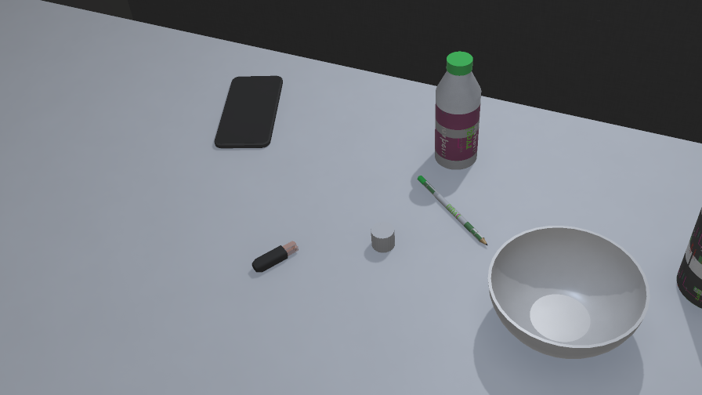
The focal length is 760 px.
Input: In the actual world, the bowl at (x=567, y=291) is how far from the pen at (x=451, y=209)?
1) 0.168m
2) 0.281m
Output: 1)
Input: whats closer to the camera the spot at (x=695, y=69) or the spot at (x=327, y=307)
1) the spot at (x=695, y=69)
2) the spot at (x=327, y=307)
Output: 2)
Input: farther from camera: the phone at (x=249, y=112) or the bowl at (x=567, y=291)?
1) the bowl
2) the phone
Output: 2)
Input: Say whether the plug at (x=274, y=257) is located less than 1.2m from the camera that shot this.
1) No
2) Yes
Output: 2)
